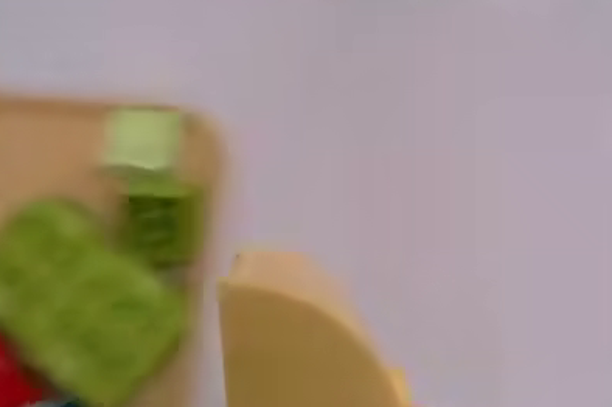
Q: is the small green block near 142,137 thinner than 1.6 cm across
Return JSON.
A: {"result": false}
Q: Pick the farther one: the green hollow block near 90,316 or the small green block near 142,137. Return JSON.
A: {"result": "small green block"}
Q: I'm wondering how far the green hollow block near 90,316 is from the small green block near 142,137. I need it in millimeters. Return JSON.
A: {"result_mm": 91}
